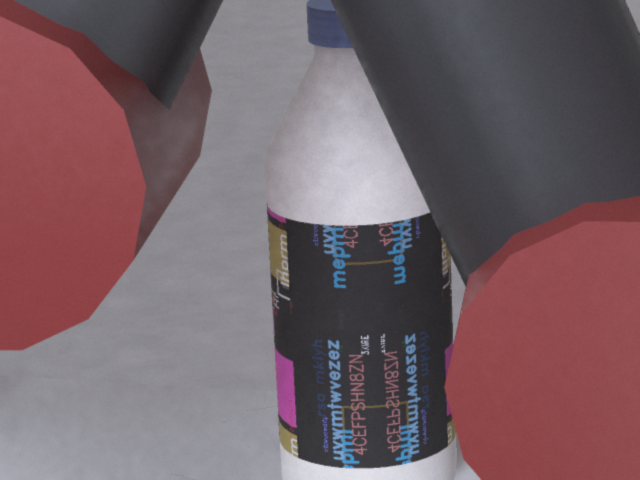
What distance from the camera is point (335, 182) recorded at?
2.680ft

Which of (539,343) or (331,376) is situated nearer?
(539,343)

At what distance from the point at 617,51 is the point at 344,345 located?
0.659 feet

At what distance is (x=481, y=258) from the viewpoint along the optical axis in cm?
68.7

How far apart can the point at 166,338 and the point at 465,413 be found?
2414 millimetres

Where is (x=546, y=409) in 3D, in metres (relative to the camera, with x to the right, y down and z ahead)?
(0.063, 0.047, 0.669)

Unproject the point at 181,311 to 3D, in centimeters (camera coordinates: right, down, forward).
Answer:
(-18.4, 9.5, 317.2)

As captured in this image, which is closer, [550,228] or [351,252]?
[550,228]

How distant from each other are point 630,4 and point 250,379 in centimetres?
217.0

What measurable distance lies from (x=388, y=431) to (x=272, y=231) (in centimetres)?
8.2

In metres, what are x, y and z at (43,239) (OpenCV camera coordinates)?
(-0.078, 0.000, 0.670)

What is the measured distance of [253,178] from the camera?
376.6 centimetres

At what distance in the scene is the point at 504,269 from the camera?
0.658 m

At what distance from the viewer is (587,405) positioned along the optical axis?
66.7cm

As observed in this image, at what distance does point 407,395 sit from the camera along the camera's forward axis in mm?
843

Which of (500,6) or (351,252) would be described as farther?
(351,252)

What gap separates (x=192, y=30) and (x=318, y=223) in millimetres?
151

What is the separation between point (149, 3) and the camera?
67.0cm

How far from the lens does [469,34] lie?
2.151 feet

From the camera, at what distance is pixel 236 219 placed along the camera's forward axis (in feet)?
11.677
